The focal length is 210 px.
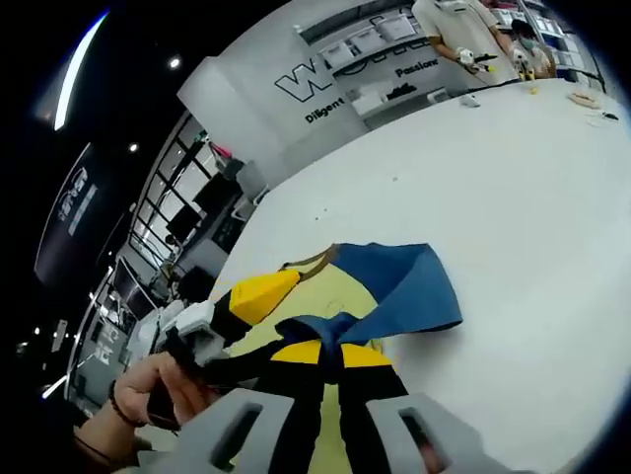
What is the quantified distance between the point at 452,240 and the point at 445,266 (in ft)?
0.152

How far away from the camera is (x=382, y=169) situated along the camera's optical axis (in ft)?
1.772

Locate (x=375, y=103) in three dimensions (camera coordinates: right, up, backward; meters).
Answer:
(0.453, 1.381, -1.613)

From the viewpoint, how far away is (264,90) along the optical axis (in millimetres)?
1948

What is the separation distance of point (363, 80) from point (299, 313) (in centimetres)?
261.5

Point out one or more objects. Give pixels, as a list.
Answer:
- white table (532, 178)

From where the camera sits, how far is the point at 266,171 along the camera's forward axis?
2.505 meters

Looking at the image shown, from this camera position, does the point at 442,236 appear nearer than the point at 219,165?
Yes

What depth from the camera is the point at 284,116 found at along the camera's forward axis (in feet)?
7.189

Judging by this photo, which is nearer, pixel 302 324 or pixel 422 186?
pixel 302 324

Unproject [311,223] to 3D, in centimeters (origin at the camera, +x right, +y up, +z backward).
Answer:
(-4.4, 6.3, -55.1)

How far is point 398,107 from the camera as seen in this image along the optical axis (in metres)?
1.575

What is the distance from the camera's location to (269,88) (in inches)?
76.37

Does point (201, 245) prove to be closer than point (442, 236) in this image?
No

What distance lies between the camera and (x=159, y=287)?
11.221 feet

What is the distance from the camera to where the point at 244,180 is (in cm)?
219.8

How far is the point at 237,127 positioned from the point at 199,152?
1.412 meters

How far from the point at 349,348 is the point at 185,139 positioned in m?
4.184
